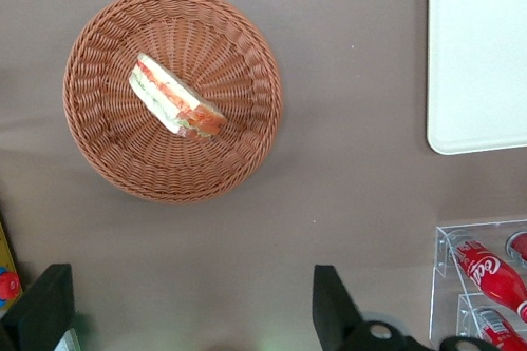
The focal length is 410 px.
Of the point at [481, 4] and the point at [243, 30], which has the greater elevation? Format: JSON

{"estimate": "point at [243, 30]"}

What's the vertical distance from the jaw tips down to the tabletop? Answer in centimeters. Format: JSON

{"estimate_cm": 45.3}

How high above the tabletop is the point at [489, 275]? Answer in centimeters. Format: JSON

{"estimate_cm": 10.1}

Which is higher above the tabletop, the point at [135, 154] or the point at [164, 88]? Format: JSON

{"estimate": "point at [164, 88]"}

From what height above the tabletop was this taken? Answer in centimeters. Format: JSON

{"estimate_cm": 59.7}

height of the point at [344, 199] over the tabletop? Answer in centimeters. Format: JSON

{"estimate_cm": 0.0}

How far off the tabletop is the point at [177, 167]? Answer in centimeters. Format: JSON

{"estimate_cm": 1.8}

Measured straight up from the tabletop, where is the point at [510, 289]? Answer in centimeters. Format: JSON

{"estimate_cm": 12.1}

